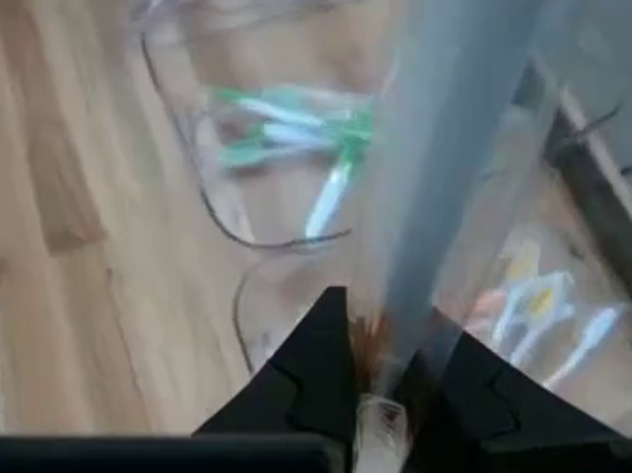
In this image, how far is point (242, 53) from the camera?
47.3 centimetres

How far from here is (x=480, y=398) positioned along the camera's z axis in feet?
0.221

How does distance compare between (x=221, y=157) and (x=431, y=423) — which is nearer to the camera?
(x=431, y=423)

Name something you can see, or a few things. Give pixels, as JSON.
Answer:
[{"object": "toothbrush", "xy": [465, 112]}]

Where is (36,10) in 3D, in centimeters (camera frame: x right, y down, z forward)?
(-22.2, -18.0, 47.6)

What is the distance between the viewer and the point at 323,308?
96 mm

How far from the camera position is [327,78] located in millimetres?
471

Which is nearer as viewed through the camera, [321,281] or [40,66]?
[321,281]

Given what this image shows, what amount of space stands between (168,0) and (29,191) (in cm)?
18.6

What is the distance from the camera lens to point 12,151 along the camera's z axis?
0.430 m

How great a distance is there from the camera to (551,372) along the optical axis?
0.392 m

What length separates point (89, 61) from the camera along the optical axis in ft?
1.516

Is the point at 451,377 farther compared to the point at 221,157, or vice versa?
the point at 221,157

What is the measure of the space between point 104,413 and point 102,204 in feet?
0.456

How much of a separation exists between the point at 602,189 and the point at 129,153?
1.120ft

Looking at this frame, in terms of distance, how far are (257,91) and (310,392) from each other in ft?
1.353

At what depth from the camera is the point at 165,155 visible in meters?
0.438

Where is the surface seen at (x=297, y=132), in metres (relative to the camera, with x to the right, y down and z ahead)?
(-0.013, -0.074, 0.431)
